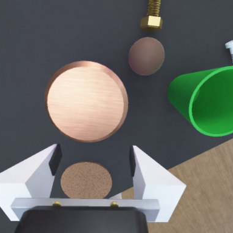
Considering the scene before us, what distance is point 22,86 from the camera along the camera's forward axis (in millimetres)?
218

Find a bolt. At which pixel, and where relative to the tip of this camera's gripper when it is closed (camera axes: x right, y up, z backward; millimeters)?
(152, 19), offset (65, 153, -41)

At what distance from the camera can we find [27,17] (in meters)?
0.19

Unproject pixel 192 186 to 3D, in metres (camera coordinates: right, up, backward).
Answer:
(0.660, -0.611, -1.279)

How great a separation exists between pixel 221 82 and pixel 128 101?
12.6cm

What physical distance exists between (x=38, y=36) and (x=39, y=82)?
63mm

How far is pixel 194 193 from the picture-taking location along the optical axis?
4.292ft

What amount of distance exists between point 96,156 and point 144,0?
252mm

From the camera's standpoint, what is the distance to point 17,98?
22.3 centimetres

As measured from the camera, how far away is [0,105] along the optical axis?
0.22m

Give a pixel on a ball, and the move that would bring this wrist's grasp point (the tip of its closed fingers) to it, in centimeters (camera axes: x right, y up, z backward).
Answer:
(146,56), offset (5.6, 10.4, -3.4)

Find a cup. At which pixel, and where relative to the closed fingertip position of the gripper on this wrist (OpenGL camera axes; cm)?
(217, 99), offset (15.9, 5.7, -6.5)

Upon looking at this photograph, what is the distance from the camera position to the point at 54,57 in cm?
20.8

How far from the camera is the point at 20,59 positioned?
0.675 feet

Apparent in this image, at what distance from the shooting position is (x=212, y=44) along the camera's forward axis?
0.709ft

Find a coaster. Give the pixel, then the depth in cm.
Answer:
[86,180], 27.6 cm

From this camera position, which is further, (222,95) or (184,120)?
(184,120)

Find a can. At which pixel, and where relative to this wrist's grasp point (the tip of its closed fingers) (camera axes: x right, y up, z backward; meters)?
(86, 101), offset (-0.002, 0.044, 0.030)

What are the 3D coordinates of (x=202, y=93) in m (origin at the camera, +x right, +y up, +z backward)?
(0.133, 0.035, -0.228)

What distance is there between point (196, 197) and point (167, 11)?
157.6 centimetres
